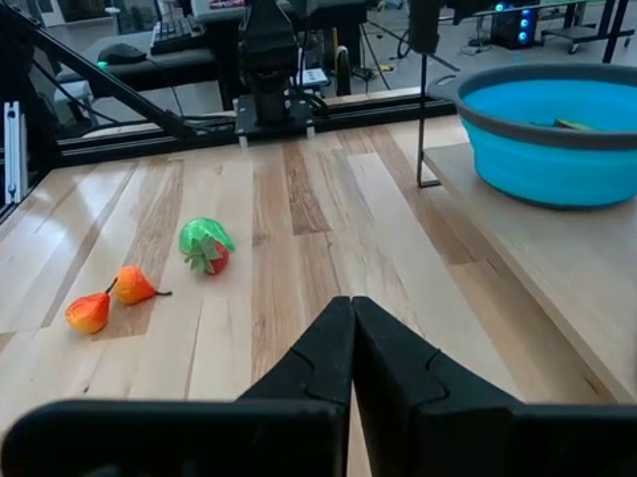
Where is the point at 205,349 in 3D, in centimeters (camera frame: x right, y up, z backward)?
(-8.8, -8.6, -33.4)

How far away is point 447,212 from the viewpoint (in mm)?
467

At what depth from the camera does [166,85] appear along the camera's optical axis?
1.02 meters

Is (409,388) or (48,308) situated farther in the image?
(48,308)

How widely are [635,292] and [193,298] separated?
334 mm

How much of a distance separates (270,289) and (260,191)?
195mm

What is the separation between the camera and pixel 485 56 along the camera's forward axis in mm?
3928

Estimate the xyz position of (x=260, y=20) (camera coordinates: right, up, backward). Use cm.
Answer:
(-8.0, 30.1, -59.4)

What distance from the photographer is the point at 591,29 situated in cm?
410.1

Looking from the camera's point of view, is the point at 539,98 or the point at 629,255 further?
the point at 539,98

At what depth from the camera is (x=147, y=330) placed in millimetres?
356

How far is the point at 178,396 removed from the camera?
300 mm

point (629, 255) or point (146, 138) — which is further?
point (146, 138)

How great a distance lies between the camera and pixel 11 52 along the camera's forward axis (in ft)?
1.92

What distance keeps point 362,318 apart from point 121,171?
2.110 ft

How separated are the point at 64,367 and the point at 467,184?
0.38 m

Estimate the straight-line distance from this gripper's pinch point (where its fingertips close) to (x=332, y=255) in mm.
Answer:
312

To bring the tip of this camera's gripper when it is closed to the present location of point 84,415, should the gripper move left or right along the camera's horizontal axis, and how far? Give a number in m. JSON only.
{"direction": "left", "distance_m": 0.028}

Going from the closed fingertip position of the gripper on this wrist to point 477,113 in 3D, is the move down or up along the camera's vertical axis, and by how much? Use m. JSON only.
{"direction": "up", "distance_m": 0.118}

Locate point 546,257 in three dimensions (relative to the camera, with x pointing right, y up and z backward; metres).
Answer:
(0.166, -0.014, -0.316)

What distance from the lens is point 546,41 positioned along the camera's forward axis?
4096 millimetres

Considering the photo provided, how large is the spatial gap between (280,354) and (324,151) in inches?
14.83

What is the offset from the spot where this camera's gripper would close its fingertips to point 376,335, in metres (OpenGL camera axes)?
(0.002, 0.001, 0.027)

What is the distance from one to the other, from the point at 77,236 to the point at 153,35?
873 mm

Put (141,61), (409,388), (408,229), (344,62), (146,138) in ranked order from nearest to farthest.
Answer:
(409,388)
(408,229)
(146,138)
(141,61)
(344,62)

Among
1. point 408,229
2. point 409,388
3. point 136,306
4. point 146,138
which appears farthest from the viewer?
point 146,138

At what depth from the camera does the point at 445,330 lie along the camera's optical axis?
0.33 metres
